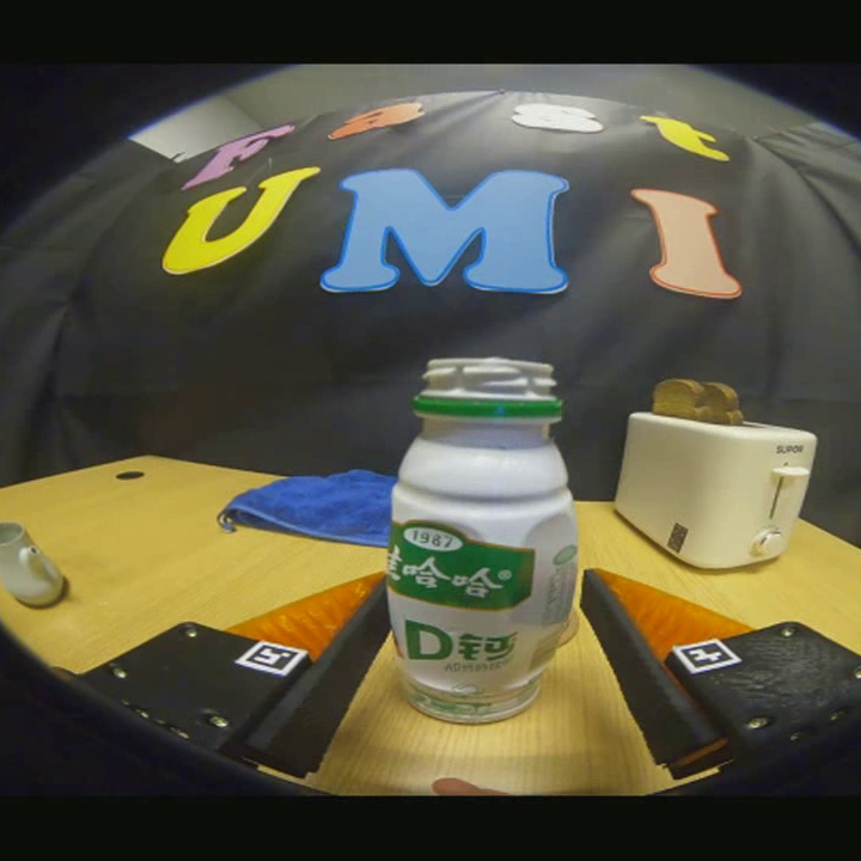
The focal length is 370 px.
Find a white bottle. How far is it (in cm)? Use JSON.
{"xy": [483, 578], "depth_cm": 9.0}
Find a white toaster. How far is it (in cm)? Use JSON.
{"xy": [712, 476], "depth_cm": 27.0}
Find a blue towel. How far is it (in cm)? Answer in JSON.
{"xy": [335, 506], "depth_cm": 35.1}
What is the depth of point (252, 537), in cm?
30.5
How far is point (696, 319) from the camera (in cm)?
41.2
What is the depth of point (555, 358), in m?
0.453
